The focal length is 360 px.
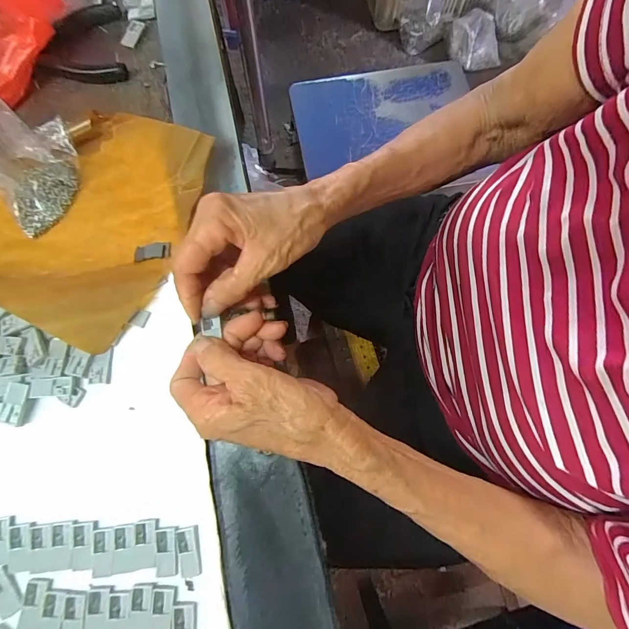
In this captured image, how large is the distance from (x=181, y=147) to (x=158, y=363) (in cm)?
17.3

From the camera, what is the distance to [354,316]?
1.492ft

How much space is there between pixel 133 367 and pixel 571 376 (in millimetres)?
281

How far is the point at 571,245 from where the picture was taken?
21.0 centimetres

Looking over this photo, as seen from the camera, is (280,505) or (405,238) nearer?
(280,505)

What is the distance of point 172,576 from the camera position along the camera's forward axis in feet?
0.74

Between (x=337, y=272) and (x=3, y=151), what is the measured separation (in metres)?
0.32

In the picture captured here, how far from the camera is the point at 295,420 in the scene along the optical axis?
7.37 inches

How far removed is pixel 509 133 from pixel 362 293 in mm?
217

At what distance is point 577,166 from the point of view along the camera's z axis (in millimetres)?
211

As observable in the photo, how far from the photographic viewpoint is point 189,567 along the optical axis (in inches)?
8.89

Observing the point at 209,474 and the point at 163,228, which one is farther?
the point at 163,228

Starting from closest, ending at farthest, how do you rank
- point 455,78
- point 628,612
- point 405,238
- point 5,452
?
point 628,612 → point 5,452 → point 405,238 → point 455,78

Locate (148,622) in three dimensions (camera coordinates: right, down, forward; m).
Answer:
(-0.100, 0.187, 0.218)

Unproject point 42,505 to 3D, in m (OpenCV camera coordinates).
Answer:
(-0.181, 0.127, 0.239)

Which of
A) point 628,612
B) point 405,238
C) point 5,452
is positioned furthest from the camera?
point 405,238

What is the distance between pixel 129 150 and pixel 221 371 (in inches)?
8.99

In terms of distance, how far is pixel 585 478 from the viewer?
20.4 cm

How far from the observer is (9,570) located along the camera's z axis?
22.7 centimetres

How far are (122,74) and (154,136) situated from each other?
10.9cm

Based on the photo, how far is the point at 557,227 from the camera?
0.22m

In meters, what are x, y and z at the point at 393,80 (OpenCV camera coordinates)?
(0.230, -0.685, 1.051)

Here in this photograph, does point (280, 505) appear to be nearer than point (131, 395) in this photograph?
Yes
